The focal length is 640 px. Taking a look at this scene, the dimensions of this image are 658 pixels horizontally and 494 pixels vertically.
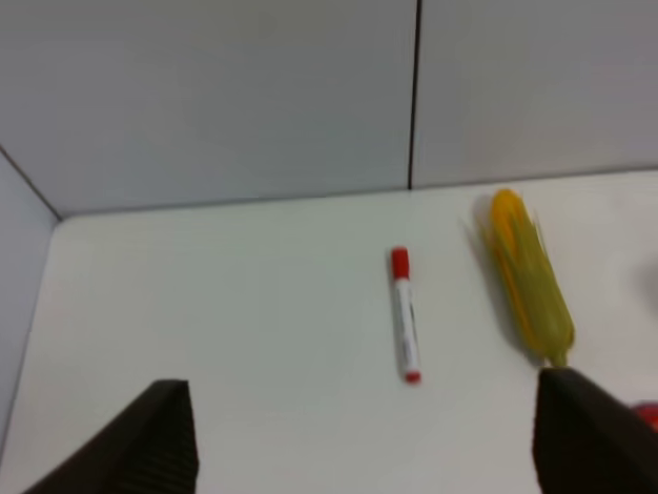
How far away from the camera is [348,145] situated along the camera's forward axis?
2.113 feet

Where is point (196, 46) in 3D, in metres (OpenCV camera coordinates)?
(-0.112, -0.168, 0.541)

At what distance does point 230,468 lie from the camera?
56.8cm

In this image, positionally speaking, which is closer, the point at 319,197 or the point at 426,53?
the point at 426,53

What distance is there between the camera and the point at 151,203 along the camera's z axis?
71.9 centimetres

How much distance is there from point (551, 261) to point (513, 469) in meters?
0.22

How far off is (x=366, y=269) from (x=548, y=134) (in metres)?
0.23

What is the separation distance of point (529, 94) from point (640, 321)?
9.60 inches

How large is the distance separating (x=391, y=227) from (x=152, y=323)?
0.881 feet

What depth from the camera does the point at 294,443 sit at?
1.892 ft

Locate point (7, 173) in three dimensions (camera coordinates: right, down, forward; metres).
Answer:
(-0.326, -0.074, 0.656)

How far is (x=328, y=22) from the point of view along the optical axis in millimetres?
524

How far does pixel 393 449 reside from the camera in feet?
1.87

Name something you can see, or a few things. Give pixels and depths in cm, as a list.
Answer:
- pen (405, 314): 63.1 cm

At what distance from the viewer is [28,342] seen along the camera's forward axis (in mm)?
648

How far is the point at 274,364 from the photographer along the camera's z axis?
0.62 m
